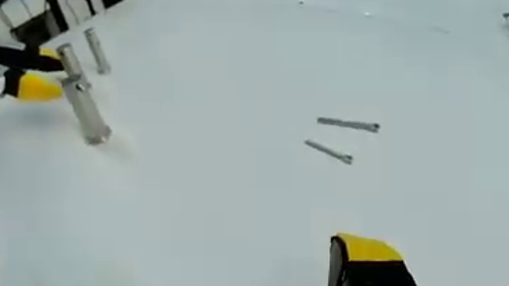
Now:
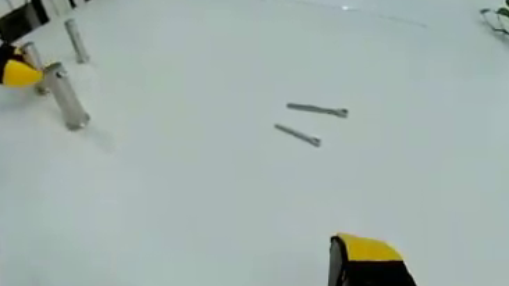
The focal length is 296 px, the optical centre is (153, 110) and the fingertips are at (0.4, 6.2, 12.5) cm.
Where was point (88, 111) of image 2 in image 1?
[109, 125]
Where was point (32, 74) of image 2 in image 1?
[49, 86]
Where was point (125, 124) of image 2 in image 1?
[146, 138]
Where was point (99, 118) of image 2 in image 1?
[117, 130]
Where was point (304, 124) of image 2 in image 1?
[336, 141]
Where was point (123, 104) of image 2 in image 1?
[144, 117]
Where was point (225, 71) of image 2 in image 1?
[250, 82]
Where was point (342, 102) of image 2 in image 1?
[371, 115]
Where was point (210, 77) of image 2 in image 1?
[234, 88]
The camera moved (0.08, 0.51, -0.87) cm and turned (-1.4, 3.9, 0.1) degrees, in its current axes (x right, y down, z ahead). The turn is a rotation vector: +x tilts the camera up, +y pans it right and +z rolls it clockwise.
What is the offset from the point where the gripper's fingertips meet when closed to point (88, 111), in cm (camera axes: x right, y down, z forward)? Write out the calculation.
In image 1: (109, 125)
Lens distortion: small
Without the rotation = (109, 125) rotated by (1.4, -3.9, -0.1) degrees = (88, 118)
Parallax in y = 118 − 111 = 7 px, too small to triangulate
Depth by eye ≈ 29.5 cm
Right of the camera ≈ -6.6 cm
Down from the camera ≈ 0.2 cm
From the fingertips = (right, down, depth) − fingertips = (-6.6, 0.2, 29.5) − (0.4, 6.2, 12.5) = (-7.0, -6.0, 17.0) cm
Between the fingers? no
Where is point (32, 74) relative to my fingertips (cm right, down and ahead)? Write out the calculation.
In image 1: (49, 86)
Lens distortion: small
Without the rotation = (49, 86) rotated by (1.4, -3.9, -0.1) degrees = (25, 78)
Parallax in x = 25 − 32 = -7 px, too small to triangulate
Depth by eye ≈ 32.5 cm
Right of the camera ≈ -14.2 cm
Down from the camera ≈ -4.2 cm
From the fingertips = (right, down, depth) − fingertips = (-14.2, -4.2, 32.5) − (0.4, 6.2, 12.5) = (-14.6, -10.4, 20.0) cm
Between the fingers? no
